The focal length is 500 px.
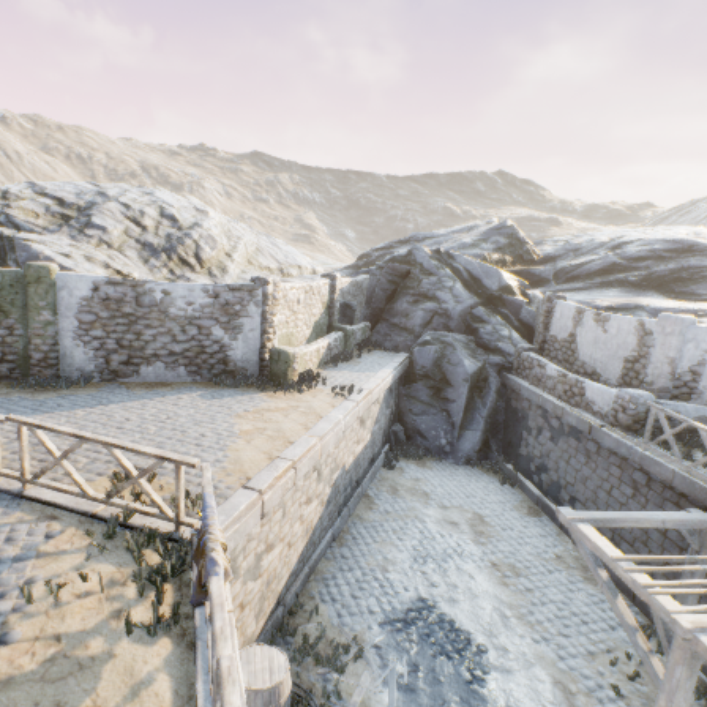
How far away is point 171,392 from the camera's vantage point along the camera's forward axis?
13855 millimetres

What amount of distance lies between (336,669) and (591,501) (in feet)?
28.9

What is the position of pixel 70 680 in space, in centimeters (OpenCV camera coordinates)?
(-272, 315, 464)

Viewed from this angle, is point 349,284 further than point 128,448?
Yes

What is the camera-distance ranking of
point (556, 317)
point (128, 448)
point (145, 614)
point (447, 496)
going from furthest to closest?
1. point (556, 317)
2. point (447, 496)
3. point (128, 448)
4. point (145, 614)

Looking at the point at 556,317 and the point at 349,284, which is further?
the point at 349,284

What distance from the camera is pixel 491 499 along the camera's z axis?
54.1ft

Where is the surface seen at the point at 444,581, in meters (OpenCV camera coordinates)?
(2.16, 5.49, 11.99)

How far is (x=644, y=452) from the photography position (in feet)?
41.2

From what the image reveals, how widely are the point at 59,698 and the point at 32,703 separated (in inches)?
8.6

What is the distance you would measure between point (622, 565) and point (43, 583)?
8.33 meters

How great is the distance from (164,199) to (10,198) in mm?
6936

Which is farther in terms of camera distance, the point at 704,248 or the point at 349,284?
the point at 704,248

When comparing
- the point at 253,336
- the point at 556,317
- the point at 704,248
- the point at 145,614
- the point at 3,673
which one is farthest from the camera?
the point at 704,248

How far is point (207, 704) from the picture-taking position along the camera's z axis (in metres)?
4.40

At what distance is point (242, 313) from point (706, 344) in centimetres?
1279

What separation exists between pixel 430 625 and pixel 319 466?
160 inches

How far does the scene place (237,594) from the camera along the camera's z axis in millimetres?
8096

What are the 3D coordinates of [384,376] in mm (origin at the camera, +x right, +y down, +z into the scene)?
(1029, 821, 17337)

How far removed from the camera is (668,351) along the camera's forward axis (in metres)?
13.8

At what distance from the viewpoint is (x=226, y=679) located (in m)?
3.47

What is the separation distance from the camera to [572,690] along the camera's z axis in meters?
9.18

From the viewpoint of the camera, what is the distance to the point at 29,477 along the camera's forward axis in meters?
7.90
